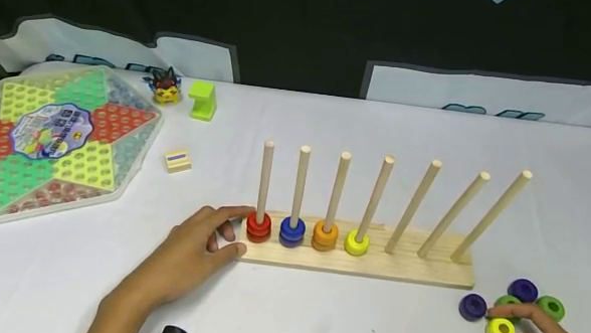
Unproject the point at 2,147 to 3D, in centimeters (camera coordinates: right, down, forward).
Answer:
(-38.4, -2.9, 64.0)

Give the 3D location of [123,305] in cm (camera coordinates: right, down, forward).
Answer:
(-15.7, 13.8, 47.6)

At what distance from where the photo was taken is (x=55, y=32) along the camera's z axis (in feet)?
2.33

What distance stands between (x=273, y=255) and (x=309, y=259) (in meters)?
0.04

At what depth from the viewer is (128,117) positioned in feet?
2.25

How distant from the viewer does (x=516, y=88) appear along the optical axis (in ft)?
2.28

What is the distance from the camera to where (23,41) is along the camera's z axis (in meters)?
0.68

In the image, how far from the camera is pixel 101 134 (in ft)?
2.17

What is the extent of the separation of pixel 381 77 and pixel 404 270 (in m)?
0.30

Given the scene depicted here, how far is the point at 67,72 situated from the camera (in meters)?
0.73

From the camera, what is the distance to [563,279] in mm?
612

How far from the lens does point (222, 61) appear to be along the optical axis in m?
0.73

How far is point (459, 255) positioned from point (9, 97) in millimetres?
650

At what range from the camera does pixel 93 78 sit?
719mm

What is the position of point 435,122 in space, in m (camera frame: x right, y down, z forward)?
(0.215, -0.077, 0.751)
